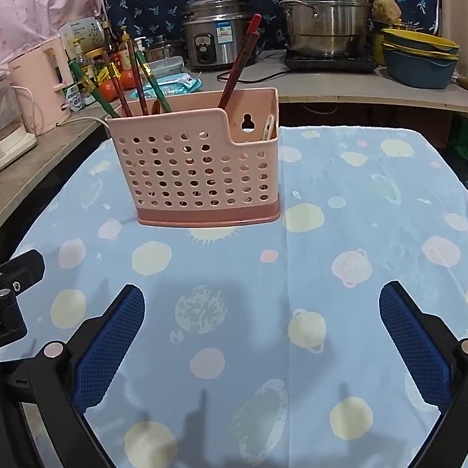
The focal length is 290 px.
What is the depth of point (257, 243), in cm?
32.1
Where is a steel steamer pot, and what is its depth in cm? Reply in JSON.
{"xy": [325, 15], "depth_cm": 67.7}
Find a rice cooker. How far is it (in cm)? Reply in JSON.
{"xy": [217, 31], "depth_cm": 80.4}
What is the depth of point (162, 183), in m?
0.32
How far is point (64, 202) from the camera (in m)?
0.41
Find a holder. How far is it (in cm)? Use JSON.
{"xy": [195, 168], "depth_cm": 30.2}
